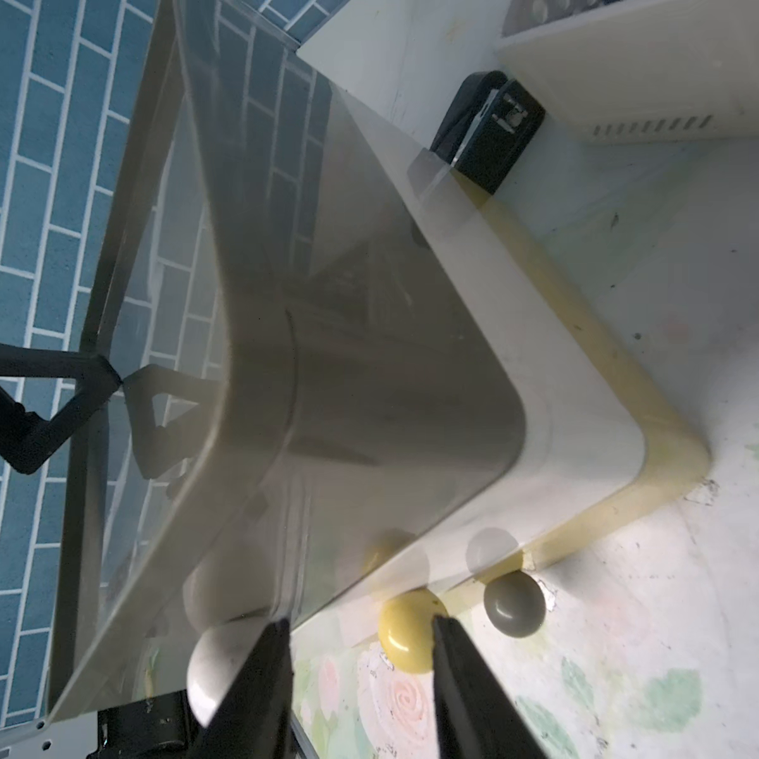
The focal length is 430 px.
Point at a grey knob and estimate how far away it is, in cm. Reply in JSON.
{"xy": [513, 605], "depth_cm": 20.1}
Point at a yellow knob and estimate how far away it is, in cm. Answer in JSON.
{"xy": [408, 640], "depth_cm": 15.9}
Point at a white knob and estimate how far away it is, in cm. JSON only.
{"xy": [212, 659], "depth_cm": 11.4}
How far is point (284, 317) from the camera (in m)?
0.065
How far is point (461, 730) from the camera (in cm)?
7.0
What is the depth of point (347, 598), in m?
0.147
